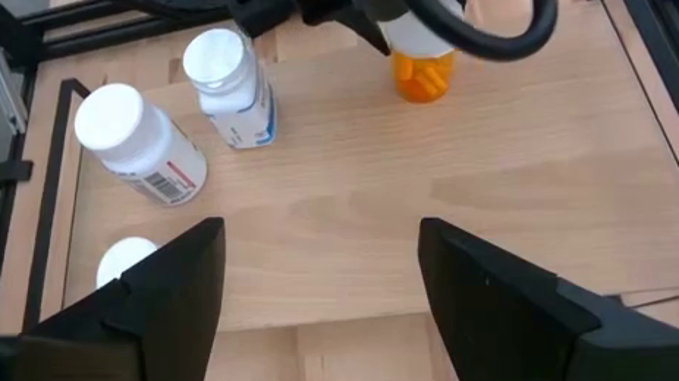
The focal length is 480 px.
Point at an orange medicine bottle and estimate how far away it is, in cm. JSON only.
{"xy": [421, 50], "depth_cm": 27.6}
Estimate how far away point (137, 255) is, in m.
0.25
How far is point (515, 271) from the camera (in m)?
0.08
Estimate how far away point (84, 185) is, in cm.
37.1
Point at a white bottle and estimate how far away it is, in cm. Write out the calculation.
Location: (125, 129)
Opposite edges: (116, 172), (167, 117)
Span in pixels = sqrt((167 - 116)**2 + (172 - 117)**2) = 75 px
Physical span ~ 4.5 cm
Distance from the camera = focal length * physical span / span in pixels = 480 * 4.5 / 75 = 28.8 cm
